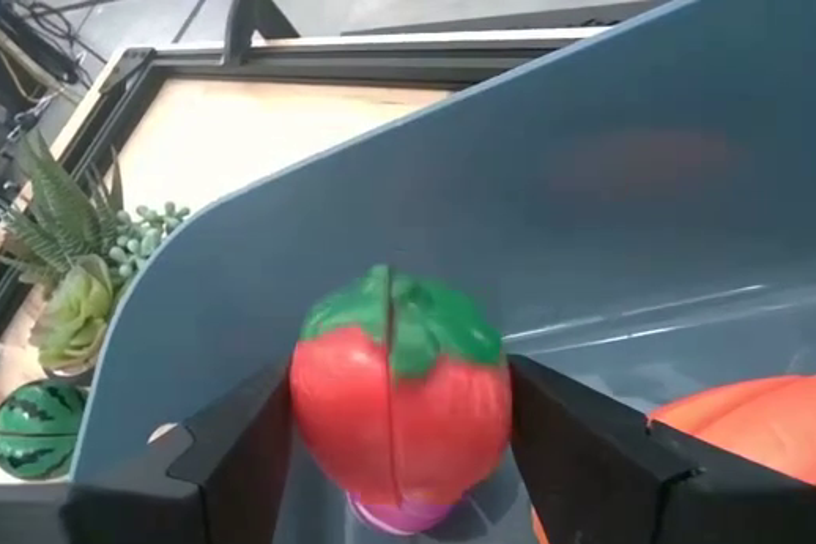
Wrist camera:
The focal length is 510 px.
Operator: Which way would a fan aimed from the dark green toy at the red strawberry at (x=402, y=396) push the air, right or left as seen by the camera?
Robot: right
Operator: Putting the dark green toy and the red strawberry at (x=402, y=396) in a lunchbox without changing their sideways order in the image, on which side does the dark green toy end up: left or right?
Robot: left
Operator: Of the statements the red strawberry at (x=402, y=396) is nearer or the dark green toy is nearer, regarding closeness to the lens, which one holds?
Robot: the red strawberry is nearer
Operator: Suppose the red strawberry at (x=402, y=396) were placed in the dark green toy's spot. Would it appear smaller in the camera image than it does now?
Robot: yes
